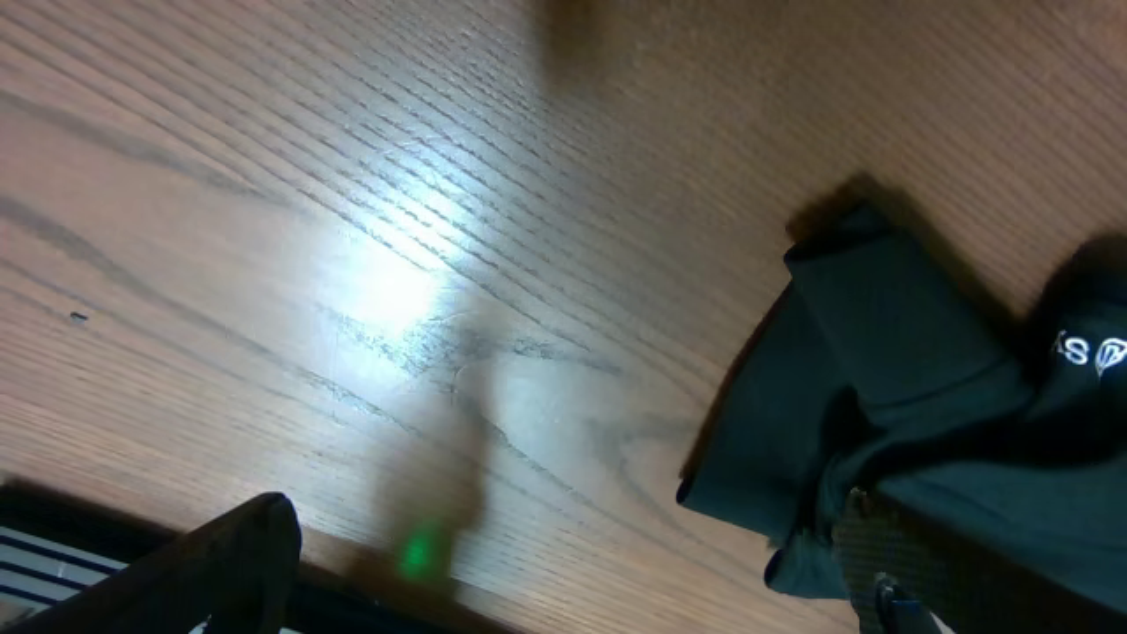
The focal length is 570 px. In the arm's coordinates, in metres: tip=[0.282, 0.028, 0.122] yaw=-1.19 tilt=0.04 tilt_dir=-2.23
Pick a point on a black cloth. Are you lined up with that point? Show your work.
Black cloth: pixel (883, 390)
Where the gripper would land: (558, 238)
Error right in the image ≈ 0.115 m
Error up in the image ≈ -0.043 m
Image right, in the arm's axes = (cos(yaw), sin(yaw)) = (cos(-1.19), sin(-1.19)) = (0.372, -0.928)
Image up, in the arm's axes = (-sin(yaw), cos(yaw)) = (0.928, 0.372)
Move = error right · image right + error up · image up = 0.115 · (0.372, -0.928) + (-0.043) · (0.928, 0.372) = (0.003, -0.123) m
New position = tip + move = (0.282, 0.028) + (0.003, -0.123) = (0.285, -0.095) m
Length of the move = √(0.003² + (-0.123)²) = 0.123 m
Lined up (within 0.02 m)? 0.123 ≥ 0.02, so no
